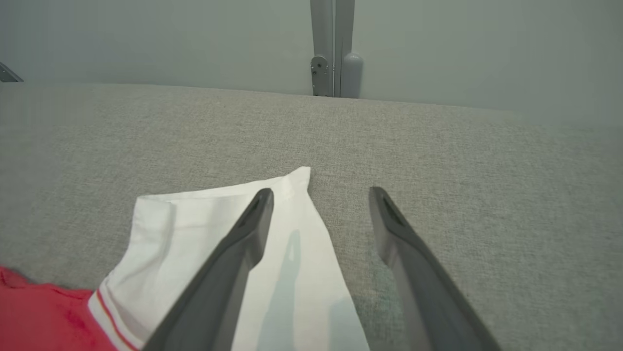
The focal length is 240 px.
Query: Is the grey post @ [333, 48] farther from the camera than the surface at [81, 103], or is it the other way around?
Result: The grey post @ [333, 48].
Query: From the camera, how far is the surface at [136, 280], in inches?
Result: About 5 inches.
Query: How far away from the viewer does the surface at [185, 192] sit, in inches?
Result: About 7 inches.
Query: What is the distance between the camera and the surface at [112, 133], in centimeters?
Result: About 22 centimeters.
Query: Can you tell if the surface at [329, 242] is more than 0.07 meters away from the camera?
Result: Yes.
